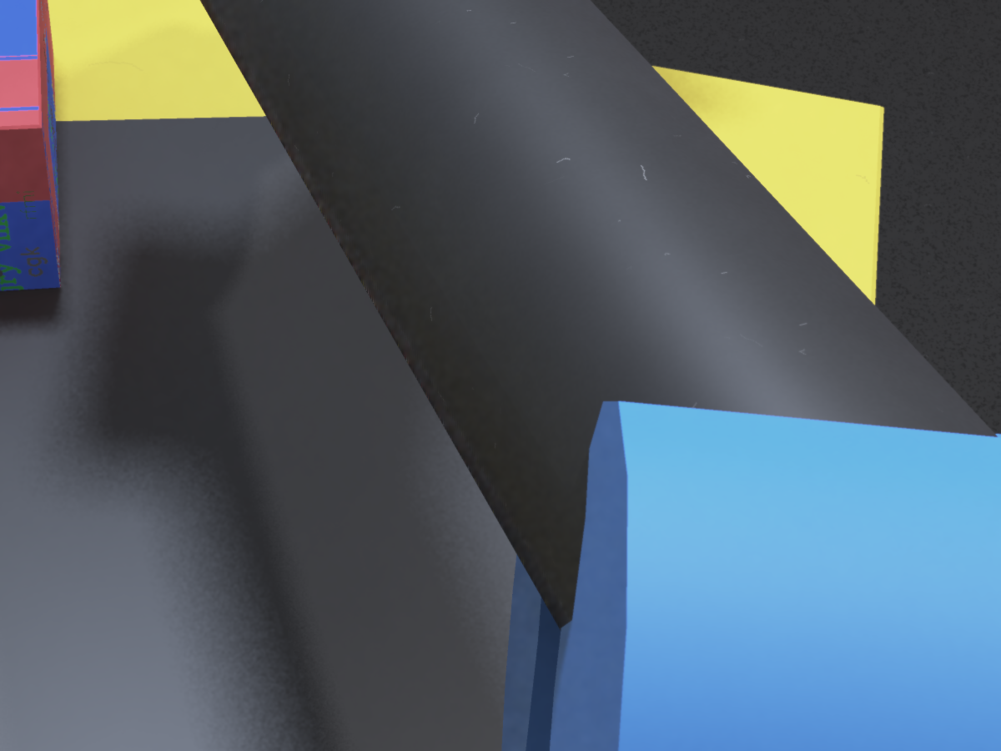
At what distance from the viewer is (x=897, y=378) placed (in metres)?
0.257

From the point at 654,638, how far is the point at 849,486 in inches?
1.25

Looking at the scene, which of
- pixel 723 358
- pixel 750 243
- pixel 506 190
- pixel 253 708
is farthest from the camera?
pixel 253 708

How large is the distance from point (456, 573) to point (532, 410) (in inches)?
13.16

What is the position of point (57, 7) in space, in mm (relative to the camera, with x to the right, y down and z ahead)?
(-173, -144, 758)

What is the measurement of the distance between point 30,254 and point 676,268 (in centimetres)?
41.8

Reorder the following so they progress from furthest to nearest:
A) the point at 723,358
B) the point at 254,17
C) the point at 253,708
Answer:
1. the point at 253,708
2. the point at 254,17
3. the point at 723,358

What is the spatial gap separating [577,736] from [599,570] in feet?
0.074

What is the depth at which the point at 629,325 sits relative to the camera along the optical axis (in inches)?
10.63

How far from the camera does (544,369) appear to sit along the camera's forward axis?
277mm

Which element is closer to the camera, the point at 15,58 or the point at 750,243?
the point at 750,243

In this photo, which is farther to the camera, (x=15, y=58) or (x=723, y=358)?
(x=15, y=58)

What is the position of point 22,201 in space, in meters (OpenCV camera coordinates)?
(-0.155, -0.056, 0.630)

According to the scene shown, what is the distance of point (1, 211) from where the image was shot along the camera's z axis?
0.632 meters

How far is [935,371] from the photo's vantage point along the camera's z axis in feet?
0.868

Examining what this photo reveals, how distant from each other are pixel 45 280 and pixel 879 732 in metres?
0.504

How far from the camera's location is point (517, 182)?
0.988ft

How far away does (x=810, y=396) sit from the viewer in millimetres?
250

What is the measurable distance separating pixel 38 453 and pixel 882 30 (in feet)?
5.676

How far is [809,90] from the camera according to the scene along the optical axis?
2118mm

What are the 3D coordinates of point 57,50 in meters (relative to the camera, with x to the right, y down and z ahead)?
(-0.170, -0.124, 0.743)

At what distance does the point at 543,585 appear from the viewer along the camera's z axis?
28.0 cm
